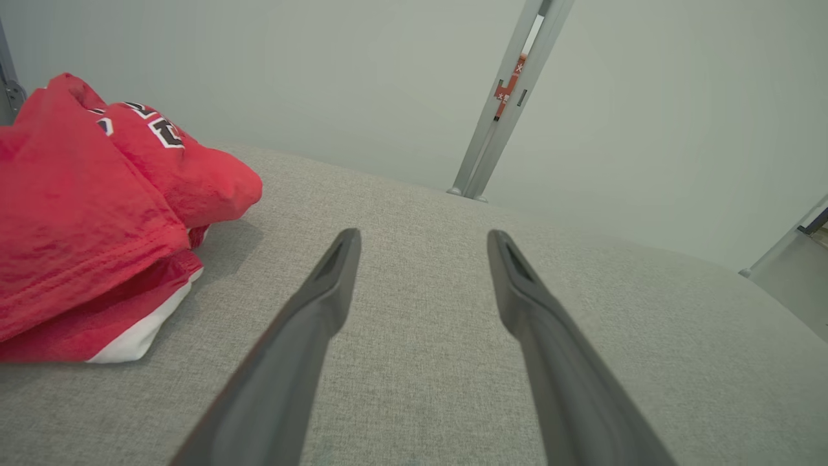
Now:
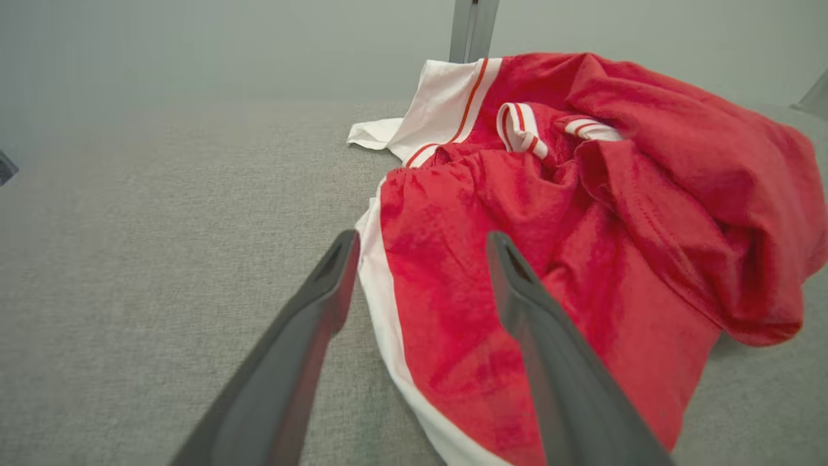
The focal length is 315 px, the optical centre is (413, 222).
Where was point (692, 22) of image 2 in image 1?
[662, 187]
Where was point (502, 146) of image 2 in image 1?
hidden
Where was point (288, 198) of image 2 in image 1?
[322, 247]
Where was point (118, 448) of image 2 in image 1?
[144, 420]
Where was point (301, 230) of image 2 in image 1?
hidden
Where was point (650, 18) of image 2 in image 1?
[628, 175]
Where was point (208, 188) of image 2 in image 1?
[258, 221]
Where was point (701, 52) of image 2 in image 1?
[667, 211]
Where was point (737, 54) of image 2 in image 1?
[697, 219]
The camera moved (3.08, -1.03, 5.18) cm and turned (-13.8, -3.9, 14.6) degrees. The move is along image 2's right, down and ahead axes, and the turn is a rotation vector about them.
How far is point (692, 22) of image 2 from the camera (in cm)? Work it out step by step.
Same point in image 1: (662, 187)
Lens distortion: too large to triangulate
Depth by eye ~ 61.7 cm
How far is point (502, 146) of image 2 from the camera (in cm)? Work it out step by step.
Same point in image 1: hidden, so can't triangulate
Depth by eye ~ 24.4 cm
